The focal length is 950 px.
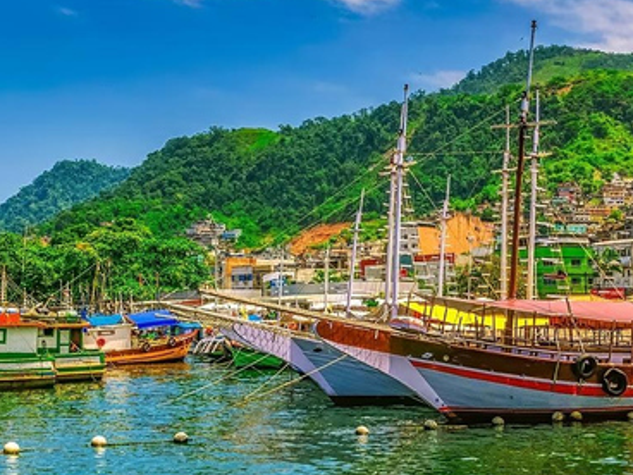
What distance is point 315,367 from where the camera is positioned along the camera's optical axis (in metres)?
41.4

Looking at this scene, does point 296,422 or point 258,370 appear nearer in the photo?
point 296,422

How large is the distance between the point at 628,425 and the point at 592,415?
5.07ft

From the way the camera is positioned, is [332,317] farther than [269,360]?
No

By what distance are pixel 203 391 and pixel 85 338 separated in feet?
78.8

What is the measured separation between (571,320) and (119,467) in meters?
17.7

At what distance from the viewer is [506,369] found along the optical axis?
31260 mm

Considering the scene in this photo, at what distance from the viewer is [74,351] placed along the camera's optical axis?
4977cm

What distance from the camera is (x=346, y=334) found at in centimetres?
3514

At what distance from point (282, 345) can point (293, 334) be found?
332cm

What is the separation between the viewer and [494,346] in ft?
102

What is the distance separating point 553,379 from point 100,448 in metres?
15.0

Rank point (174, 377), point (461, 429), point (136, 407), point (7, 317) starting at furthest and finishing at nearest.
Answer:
point (174, 377)
point (7, 317)
point (136, 407)
point (461, 429)

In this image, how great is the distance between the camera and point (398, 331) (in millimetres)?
31624

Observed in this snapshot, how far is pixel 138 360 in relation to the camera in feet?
217

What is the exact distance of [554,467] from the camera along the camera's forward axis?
2290cm

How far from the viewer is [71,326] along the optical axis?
4882 centimetres

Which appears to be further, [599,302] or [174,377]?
[174,377]

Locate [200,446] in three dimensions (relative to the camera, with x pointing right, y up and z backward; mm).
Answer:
(-3353, -6055, -27349)

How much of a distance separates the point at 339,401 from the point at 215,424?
7.92 m

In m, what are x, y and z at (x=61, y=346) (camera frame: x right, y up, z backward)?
(-13.17, -5.67, -49.20)

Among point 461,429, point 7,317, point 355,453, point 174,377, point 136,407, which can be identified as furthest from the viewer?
point 174,377

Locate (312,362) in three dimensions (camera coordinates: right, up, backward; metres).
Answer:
(-0.19, -5.55, -42.00)
